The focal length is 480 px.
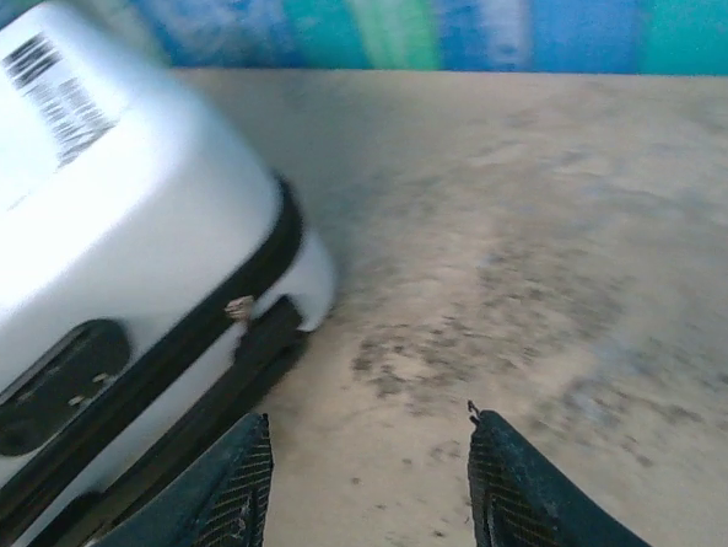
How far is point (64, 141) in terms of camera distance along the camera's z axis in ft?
0.781

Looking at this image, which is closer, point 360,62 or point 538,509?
point 538,509

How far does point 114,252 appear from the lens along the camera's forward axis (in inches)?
9.00

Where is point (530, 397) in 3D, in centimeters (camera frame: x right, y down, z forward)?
(10.5, 7.8, 30.2)

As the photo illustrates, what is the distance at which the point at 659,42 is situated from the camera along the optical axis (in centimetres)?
39.9

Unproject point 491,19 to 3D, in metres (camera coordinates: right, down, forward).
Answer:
(0.121, -0.242, 0.454)

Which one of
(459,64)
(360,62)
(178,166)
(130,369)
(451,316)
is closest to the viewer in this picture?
(178,166)

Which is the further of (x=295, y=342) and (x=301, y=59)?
(x=301, y=59)

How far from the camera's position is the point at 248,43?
0.639 metres

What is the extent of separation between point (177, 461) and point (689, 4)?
1.630 feet

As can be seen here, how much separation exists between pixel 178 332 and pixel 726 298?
32.6cm

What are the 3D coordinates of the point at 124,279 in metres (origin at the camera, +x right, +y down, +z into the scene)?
(-0.119, 0.003, 0.238)

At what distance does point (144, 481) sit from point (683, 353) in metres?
0.335

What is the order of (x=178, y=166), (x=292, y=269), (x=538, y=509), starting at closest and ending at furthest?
(x=538, y=509) < (x=178, y=166) < (x=292, y=269)

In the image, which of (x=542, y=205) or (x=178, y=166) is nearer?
(x=178, y=166)

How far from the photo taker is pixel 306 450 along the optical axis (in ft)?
1.107

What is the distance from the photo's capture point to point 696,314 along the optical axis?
29.2 centimetres

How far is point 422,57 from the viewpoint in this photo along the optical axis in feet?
1.730

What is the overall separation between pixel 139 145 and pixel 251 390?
0.182 metres

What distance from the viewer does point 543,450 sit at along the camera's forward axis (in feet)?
0.931

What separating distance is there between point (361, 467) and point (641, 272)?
0.226m

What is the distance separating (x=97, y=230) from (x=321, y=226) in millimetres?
241

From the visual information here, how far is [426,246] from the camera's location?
39.2 centimetres
